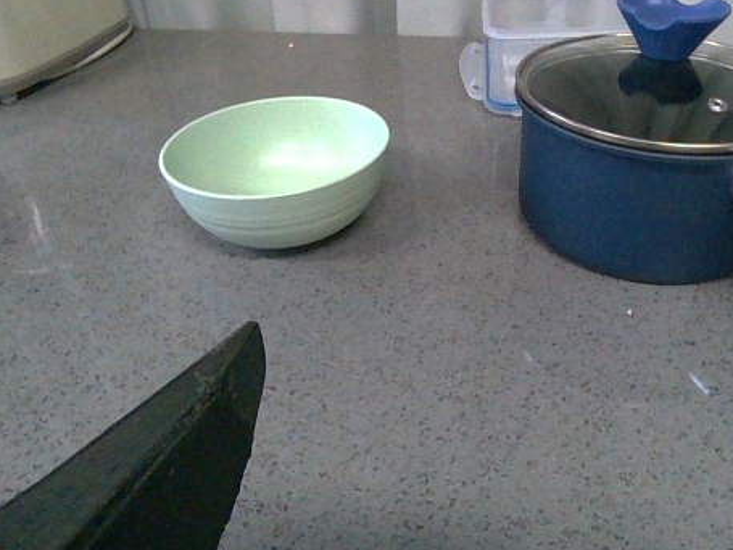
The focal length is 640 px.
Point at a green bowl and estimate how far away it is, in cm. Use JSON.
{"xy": [277, 171], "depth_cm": 42.8}
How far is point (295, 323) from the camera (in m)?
0.33
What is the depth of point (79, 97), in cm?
60.0
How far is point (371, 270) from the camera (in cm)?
36.4
